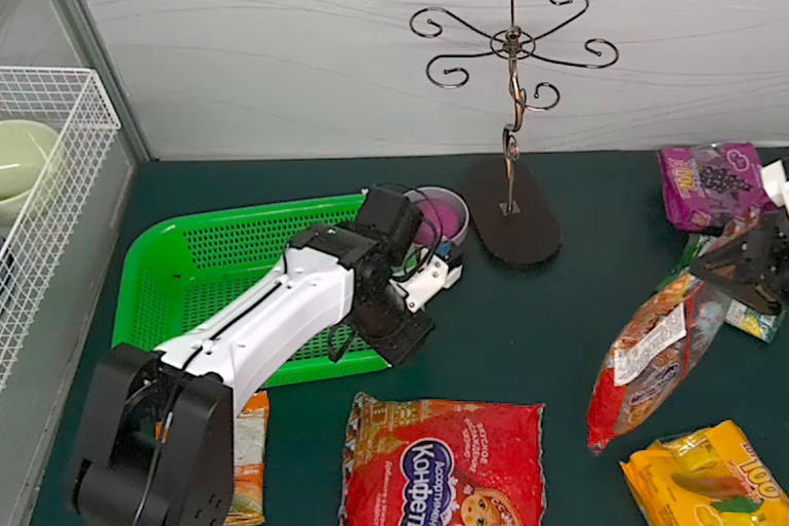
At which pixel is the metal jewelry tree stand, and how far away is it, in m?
(512, 208), 1.145 m
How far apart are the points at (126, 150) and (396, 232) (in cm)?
68.5
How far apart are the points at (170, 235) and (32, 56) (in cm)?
28.5
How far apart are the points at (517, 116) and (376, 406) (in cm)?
40.8
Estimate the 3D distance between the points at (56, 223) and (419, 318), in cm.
36.8
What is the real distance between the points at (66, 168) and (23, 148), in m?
0.062
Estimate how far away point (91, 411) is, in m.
0.489
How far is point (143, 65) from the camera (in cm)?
112.7
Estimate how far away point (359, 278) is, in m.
0.650
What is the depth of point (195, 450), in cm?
46.8
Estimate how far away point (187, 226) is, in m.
1.024
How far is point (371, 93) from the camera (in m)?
1.188
